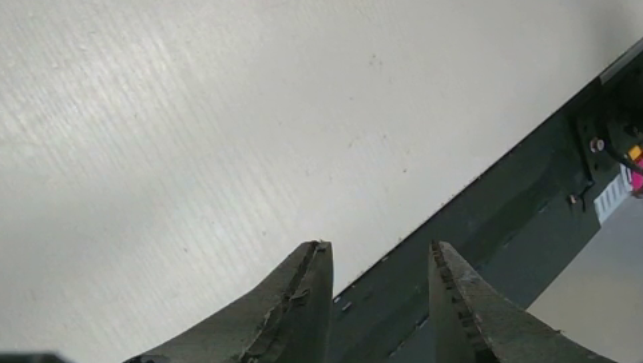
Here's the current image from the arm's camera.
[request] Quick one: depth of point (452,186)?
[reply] Approximately 16.5 inches
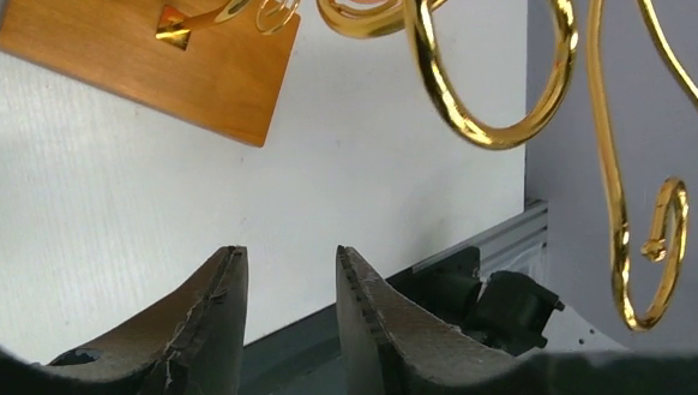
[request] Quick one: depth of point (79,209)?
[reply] Approximately 14.1 inches
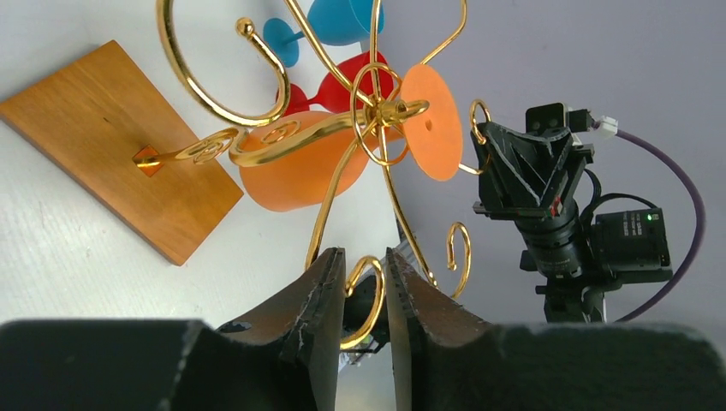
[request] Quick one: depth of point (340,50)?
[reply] Approximately 28.1 inches
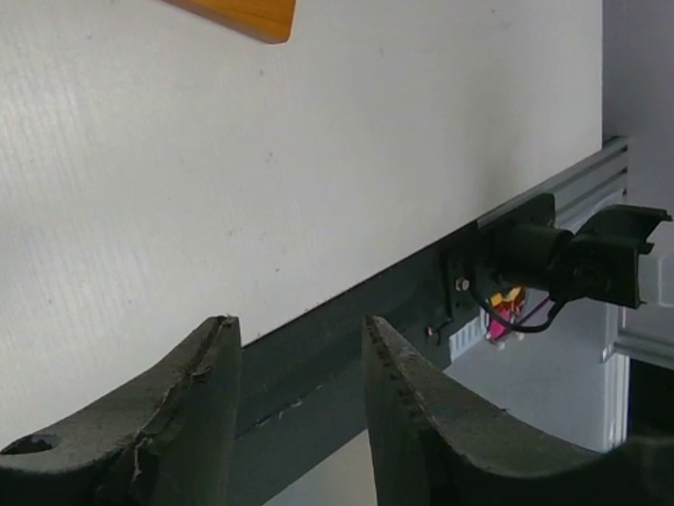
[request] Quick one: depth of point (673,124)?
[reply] Approximately 30.0 inches
